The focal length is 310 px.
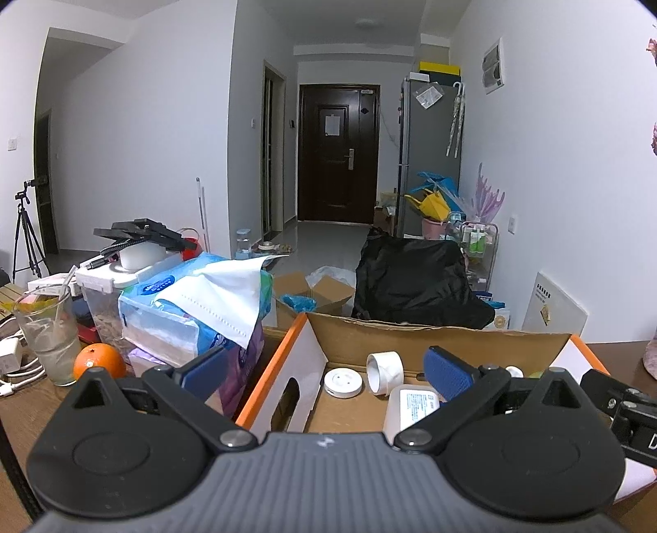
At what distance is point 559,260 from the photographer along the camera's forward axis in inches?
39.97

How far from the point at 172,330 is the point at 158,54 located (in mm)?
3151

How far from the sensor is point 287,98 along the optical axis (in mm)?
3694

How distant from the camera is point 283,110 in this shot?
3621 mm

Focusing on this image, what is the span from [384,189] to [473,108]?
238.3 centimetres

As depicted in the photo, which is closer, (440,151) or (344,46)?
(440,151)

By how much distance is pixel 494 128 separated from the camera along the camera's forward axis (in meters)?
1.698

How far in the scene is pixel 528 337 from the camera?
0.965 ft

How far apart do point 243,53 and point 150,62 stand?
0.940 meters

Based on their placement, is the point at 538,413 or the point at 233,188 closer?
the point at 538,413

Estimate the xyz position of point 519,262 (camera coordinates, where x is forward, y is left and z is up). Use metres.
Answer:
(1.402, -1.018, 0.059)

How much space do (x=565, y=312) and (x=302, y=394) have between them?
114.4 cm

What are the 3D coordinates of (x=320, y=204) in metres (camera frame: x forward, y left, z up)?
(4.632, 0.102, 1.049)

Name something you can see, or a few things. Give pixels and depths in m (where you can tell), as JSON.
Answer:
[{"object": "wooden counter", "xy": [25, 410]}, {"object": "cardboard box", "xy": [435, 336], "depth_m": 0.316}]

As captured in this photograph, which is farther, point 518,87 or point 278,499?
point 518,87

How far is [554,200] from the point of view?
3.429 ft

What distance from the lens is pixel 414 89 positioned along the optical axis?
93.07 inches

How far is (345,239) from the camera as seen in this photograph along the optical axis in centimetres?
380.2
